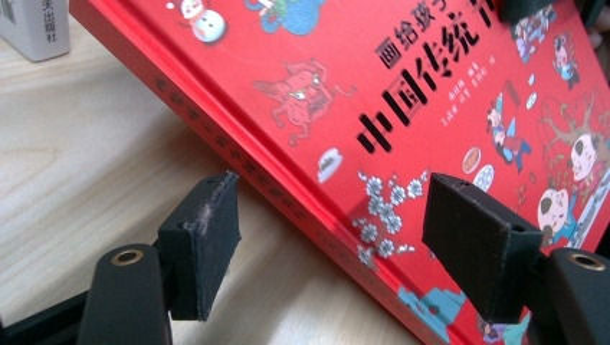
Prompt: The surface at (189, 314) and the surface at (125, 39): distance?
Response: 6.7 centimetres

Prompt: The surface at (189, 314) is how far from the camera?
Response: 6.0 centimetres

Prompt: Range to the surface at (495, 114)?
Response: 14.1 centimetres

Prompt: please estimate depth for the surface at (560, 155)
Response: 16.2 centimetres

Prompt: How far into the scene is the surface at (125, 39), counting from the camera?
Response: 7.7 centimetres

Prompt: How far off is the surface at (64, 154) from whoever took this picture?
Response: 11.4 centimetres

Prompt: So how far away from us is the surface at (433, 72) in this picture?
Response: 11.9 centimetres

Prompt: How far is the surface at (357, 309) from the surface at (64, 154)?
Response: 13.5 centimetres

